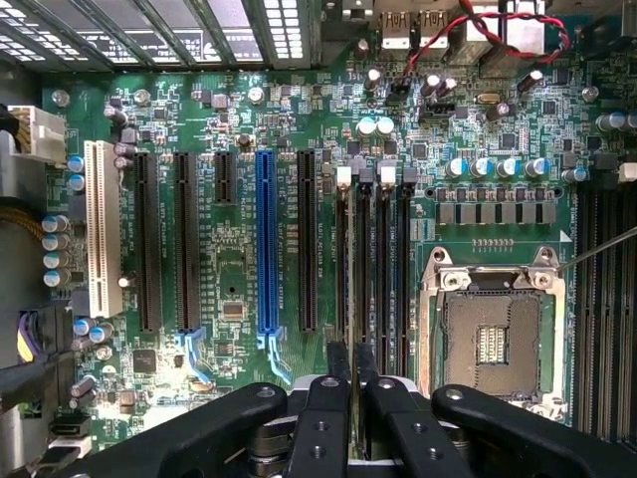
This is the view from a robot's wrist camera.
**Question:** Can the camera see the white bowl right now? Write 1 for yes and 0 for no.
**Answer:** 0

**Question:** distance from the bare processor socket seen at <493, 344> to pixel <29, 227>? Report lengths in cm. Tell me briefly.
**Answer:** Around 24.2 cm, point to point.

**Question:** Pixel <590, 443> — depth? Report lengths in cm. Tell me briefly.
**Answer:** Close to 8.0 cm.

